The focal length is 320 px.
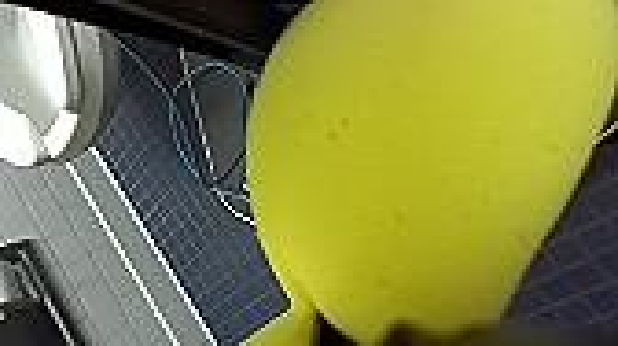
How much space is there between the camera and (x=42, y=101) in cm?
60.2

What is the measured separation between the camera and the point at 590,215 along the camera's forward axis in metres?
0.452

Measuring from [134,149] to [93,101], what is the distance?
565mm

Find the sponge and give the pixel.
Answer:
[424,167]

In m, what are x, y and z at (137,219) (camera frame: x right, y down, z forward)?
(-0.532, 0.142, 1.051)

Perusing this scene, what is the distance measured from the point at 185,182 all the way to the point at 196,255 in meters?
0.225

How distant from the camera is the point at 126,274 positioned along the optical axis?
3.051ft

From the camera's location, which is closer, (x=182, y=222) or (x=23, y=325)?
(x=23, y=325)

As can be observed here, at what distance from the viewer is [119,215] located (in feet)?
3.351

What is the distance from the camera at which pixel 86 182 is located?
1.023m

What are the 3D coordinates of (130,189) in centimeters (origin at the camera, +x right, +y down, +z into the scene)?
(-55.9, 4.5, 105.5)

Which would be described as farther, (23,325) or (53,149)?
(23,325)

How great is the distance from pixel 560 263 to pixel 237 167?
1.678 feet

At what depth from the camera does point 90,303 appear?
0.832 m

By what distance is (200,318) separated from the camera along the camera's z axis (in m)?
0.978

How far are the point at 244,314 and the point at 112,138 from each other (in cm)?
71.0

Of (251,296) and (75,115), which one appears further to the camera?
(251,296)

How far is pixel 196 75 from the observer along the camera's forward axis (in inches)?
19.15
